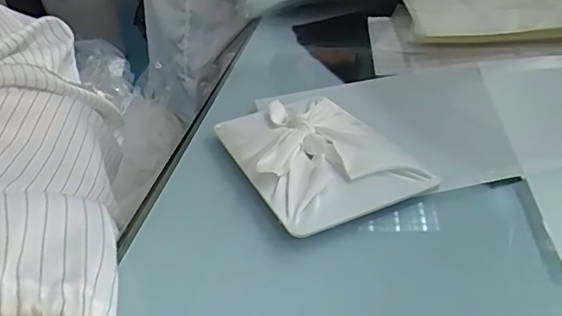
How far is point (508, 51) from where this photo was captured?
329 mm

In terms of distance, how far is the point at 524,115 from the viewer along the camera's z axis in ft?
1.018

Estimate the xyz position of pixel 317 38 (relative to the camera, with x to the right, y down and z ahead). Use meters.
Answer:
(0.035, -0.115, 0.484)

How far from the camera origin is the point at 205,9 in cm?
96.7

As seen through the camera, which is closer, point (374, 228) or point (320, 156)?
point (374, 228)

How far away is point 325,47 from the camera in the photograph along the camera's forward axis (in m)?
0.480

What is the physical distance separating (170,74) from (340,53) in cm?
63.3

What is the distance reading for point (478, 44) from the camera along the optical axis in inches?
13.37

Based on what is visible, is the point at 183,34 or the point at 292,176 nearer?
the point at 292,176

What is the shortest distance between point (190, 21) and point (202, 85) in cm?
12.9

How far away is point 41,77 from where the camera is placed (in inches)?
10.51

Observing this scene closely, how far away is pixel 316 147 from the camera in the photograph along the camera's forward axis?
0.768 feet

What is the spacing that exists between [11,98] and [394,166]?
0.175 metres

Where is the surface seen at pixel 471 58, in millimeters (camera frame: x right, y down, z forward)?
(126, -66, 331)

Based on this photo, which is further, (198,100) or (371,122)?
(198,100)

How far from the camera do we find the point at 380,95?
0.986ft

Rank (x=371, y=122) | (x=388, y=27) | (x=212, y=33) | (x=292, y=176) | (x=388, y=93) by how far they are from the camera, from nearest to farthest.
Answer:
1. (x=292, y=176)
2. (x=371, y=122)
3. (x=388, y=93)
4. (x=388, y=27)
5. (x=212, y=33)

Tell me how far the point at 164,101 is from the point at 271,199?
2.067 feet

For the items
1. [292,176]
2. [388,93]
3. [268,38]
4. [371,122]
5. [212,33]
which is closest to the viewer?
[292,176]

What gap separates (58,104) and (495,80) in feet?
0.814

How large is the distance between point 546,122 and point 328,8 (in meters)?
0.247

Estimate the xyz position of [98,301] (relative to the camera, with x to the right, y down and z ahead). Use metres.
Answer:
(-0.047, 0.037, 0.129)

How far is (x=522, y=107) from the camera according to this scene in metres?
0.307
